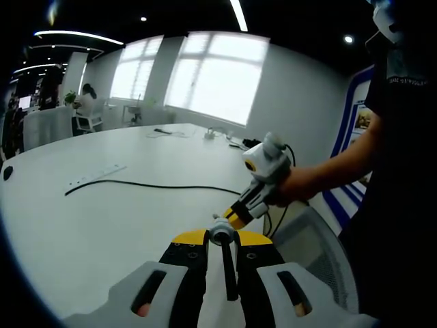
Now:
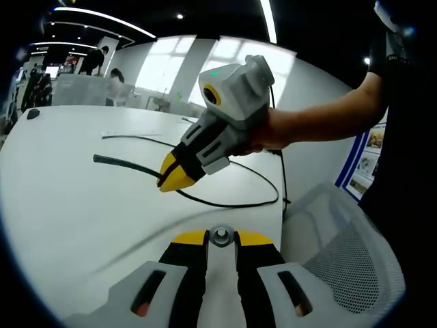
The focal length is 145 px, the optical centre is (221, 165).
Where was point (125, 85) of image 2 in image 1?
[98, 99]
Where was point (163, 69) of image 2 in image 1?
[135, 75]
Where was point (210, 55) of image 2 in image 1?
[180, 52]
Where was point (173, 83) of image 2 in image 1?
[146, 87]
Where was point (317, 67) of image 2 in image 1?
[293, 51]
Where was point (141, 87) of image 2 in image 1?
[115, 96]
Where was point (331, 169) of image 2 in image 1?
[320, 155]
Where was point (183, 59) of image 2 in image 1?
[153, 62]
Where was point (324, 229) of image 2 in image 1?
hidden
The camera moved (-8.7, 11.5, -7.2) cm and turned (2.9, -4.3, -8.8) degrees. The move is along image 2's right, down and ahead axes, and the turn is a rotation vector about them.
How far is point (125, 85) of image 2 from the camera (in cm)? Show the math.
Match in image 1: (98, 99)
Lens distortion: too large to triangulate
Depth ≈ 216.6 cm
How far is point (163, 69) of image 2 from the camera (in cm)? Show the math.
Match in image 1: (135, 75)
Lens distortion: too large to triangulate
Depth ≈ 309.3 cm
